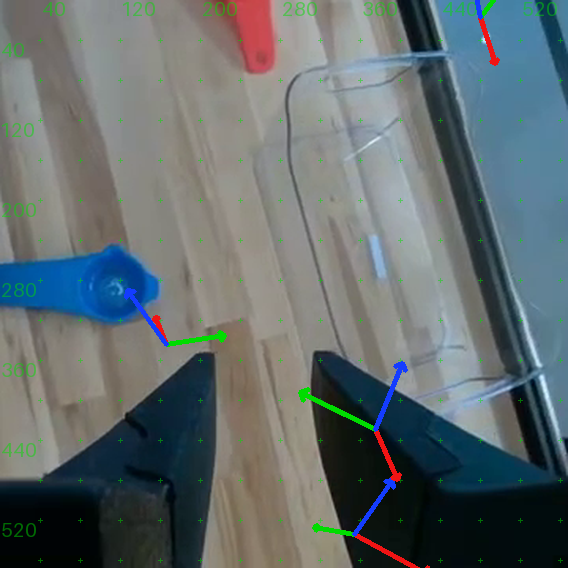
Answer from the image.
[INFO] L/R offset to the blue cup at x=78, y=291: left by 0.12 metres
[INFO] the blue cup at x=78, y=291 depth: 0.38 metres
